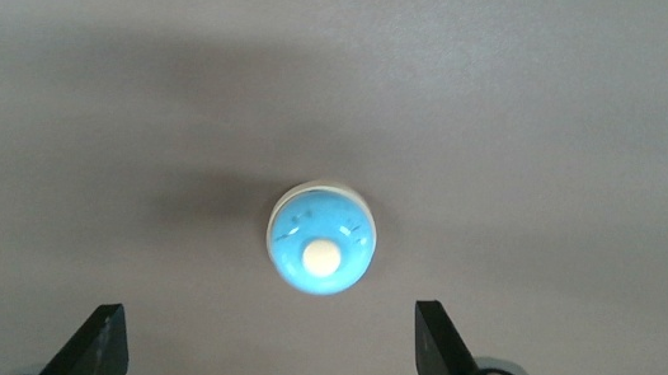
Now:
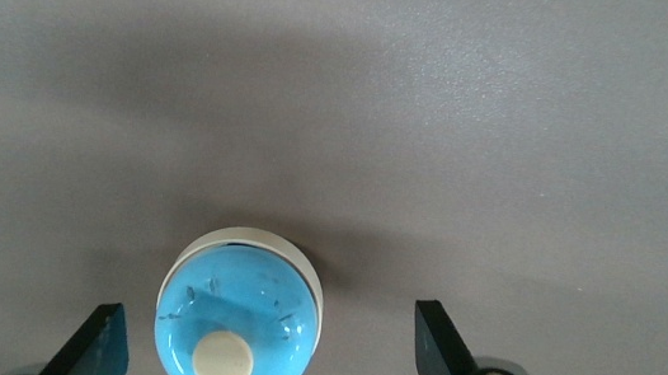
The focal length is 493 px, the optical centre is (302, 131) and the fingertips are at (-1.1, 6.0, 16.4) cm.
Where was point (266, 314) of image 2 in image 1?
[343, 227]
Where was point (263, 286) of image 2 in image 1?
[339, 211]
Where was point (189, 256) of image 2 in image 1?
[287, 200]
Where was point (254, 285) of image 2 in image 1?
[333, 211]
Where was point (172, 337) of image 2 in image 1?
[286, 248]
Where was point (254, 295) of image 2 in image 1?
[335, 216]
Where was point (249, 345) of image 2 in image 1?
[337, 244]
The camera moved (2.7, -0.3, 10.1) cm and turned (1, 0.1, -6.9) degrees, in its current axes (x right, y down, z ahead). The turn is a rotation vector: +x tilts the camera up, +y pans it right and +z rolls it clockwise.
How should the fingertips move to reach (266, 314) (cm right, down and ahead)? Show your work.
Same point in image 1: (343, 227)
Lens distortion: small
With the camera's turn undone = (343, 227) rotated by (-1, -0.1, 6.9) degrees = (330, 240)
Parallax in y = 240 − 314 = -74 px
Pixels from centre = 240 − 131 = 109 px
Depth = (focal length × move down − pixels from centre × move ahead) / parallax = (493 × (-0.3) − 109 × 10.1) / (-74) = (-147.9 − 1100.9) / (-74) = -1248.8 / (-74) = 16.9 cm
Right of the camera = (x − centre x) × depth / focal length = (266 − 302) × 16.9 / 493 = -1.2 cm
Down from the camera = (y − centre y) × depth / focal length = (314 − 131) × 16.9 / 493 = 6.3 cm
From the fingertips = (right, down, depth) − fingertips = (-1.2, 6.3, 16.9) − (-1.1, 6.0, 16.4) = (-0.1, 0.3, 0.5) cm
Would closing now pinch that exact spot? yes
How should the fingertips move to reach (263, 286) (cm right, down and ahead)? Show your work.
Same point in image 1: (339, 211)
Lens distortion: small
With the camera's turn undone = (339, 211) rotated by (-1, -0.1, 6.9) degrees = (328, 224)
Parallax in x = 328 − 263 = 65 px
Pixels from centre = 328 − 302 = 26 px
Depth = (focal length × move right − pixels from centre × move ahead) / parallax = (493 × 2.7 − 26 × 10.1) / 65 = (1331.1 − 262.6) / 65 = 1068.5 / 65 = 16.4 cm
Right of the camera = (x − centre x) × depth / focal length = (263 − 302) × 16.4 / 493 = -1.3 cm
Down from the camera = (y − centre y) × depth / focal length = (286 − 131) × 16.4 / 493 = 5.2 cm
From the fingertips = (right, down, depth) − fingertips = (-1.3, 5.2, 16.4) − (-1.1, 6.0, 16.4) = (-0.2, -0.8, 0.0) cm
Would closing now pinch that exact spot? yes
